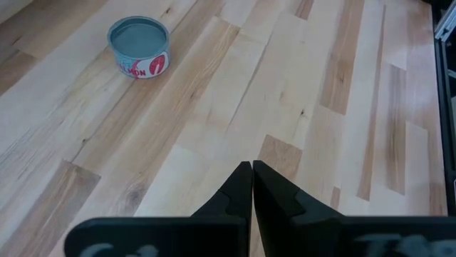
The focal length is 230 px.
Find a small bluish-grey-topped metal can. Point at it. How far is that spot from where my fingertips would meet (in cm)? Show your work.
Where the fingertips would meet: at (251, 171), depth: about 11.0 cm
Small bluish-grey-topped metal can: at (138, 35), depth: about 26.1 cm
Ahead = object depth - fingertip depth = 26.1 - 11.0 = 15.1 cm
Right of the fingertips: about -11.4 cm
Down from the fingertips: about -12.8 cm
Straight-line distance = sqrt(ahead^2 + right^2 + down^2) = sqrt(15.1^2 + (-11.4)^2 + (-12.8)^2) = 22.8 cm
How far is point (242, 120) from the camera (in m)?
0.275
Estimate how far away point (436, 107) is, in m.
0.344
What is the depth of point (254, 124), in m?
0.275
